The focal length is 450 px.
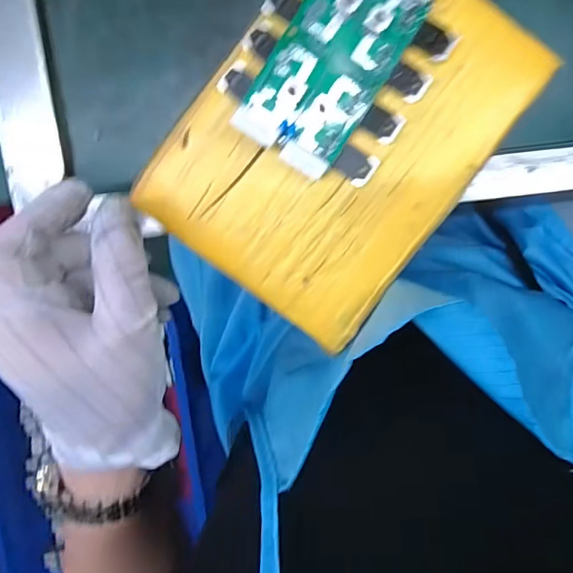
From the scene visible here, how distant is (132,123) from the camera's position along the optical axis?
0.862 ft

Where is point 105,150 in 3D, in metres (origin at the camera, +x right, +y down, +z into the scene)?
(-0.099, -0.080, 0.267)

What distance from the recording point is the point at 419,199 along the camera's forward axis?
22.5cm

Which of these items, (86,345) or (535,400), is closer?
(535,400)

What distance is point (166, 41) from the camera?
0.248m

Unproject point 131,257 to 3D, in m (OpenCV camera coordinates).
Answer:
(-0.070, -0.017, 0.230)

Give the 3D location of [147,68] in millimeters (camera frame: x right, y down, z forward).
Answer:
(-75, -123, 253)

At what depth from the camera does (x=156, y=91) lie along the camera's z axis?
0.256 m

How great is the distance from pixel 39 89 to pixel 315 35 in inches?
6.07

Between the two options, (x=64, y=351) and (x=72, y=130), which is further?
(x=72, y=130)

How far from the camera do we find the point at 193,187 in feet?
0.798

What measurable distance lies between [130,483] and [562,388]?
0.217m

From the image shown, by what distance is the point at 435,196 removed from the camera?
0.224 m

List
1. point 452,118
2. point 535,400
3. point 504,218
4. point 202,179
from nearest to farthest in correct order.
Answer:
point 535,400, point 452,118, point 202,179, point 504,218

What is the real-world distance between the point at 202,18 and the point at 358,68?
0.315 feet

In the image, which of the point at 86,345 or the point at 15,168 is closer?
the point at 86,345

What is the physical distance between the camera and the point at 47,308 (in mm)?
221

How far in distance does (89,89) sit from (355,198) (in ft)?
0.520

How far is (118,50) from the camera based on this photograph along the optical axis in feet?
0.826

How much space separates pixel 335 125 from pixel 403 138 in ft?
0.119

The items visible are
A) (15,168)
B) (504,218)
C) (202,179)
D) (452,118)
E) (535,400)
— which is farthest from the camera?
(504,218)

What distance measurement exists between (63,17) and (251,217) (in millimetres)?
148

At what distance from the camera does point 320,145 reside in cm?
21.8
